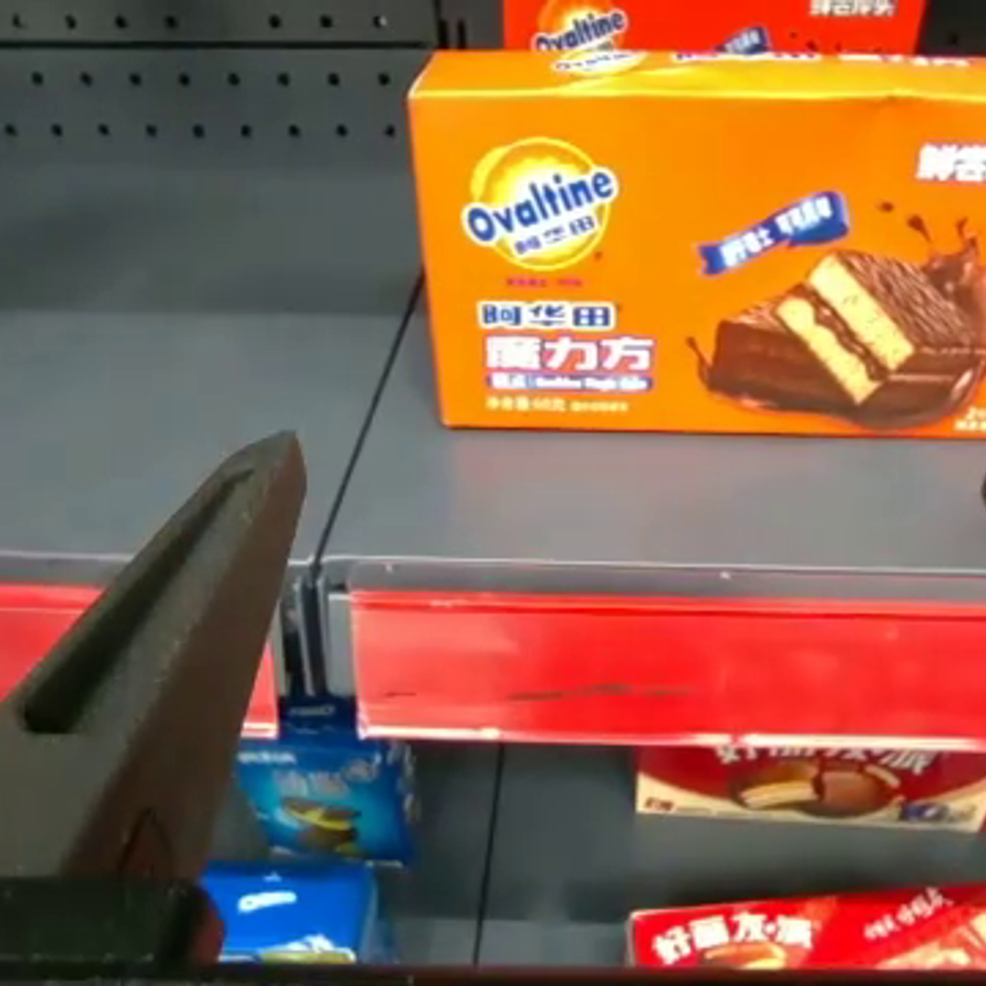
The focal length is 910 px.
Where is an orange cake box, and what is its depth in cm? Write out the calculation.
Location: (751, 236)
Opposite edges: (764, 430), (770, 55)
Apparent size = sqrt((770 - 764)**2 + (430 - 55)**2) = 375 px
Real size ~ 10.5 cm
Distance from the camera = focal length * real size / apparent size = 910 * 10.5 / 375 = 25.5 cm
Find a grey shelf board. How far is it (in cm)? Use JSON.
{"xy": [595, 861], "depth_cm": 62.9}
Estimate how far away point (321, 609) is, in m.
0.240
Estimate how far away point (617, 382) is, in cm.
26.6
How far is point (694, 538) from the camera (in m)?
0.246
